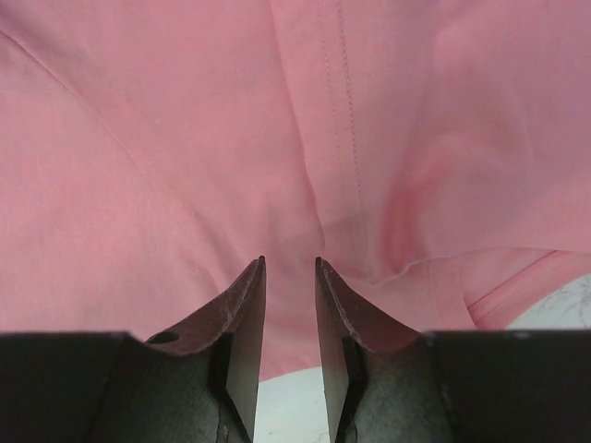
Prompt: For the point at (x=308, y=247) and the point at (x=44, y=41), whose distance to the camera is larger? Return JSON.
Response: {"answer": "point at (x=308, y=247)"}

Prompt: Less than 90 mm between the lens and the point at (x=52, y=22)? Return JSON.
Response: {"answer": false}

Prompt: quick check: the point at (x=553, y=302) or the point at (x=44, y=42) closer to cam? Return JSON.
Response: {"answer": "point at (x=44, y=42)"}

Prompt: Depth reading at the point at (x=279, y=42)? (Unit: millimetres) Return JSON.
Response: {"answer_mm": 136}

Prompt: I'm checking: the point at (x=104, y=73) further than 300 mm from the camera? Return JSON.
Response: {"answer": false}

